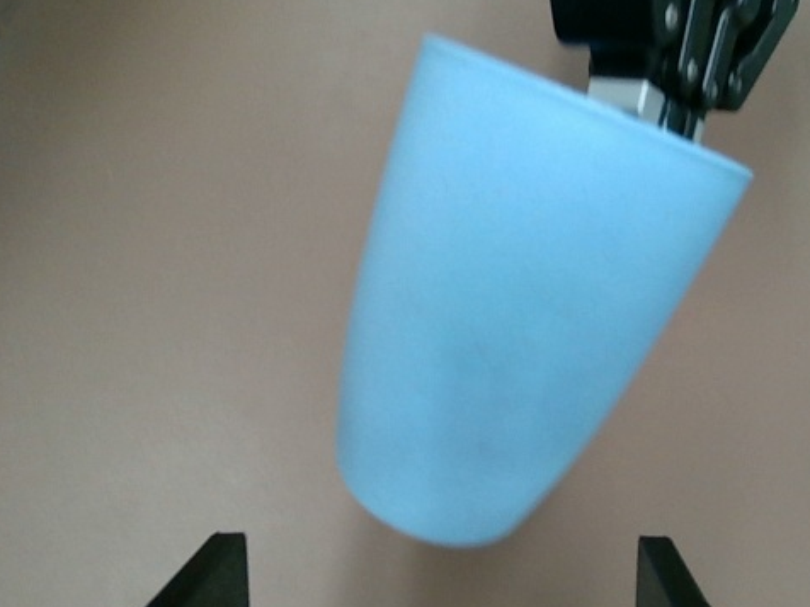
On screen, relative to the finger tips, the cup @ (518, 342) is higher.
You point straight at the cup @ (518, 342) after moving 2 centimetres right and 5 centimetres up.
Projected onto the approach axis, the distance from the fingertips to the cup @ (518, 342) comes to 2 centimetres.
